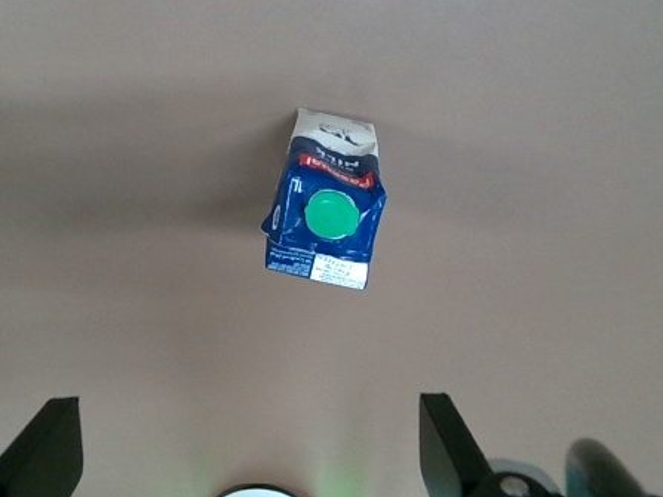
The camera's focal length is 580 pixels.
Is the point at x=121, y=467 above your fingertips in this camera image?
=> no
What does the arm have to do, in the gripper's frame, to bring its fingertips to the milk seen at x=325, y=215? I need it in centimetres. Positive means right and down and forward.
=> [3.7, -2.1, 21.9]
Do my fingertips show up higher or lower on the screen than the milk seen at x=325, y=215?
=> lower
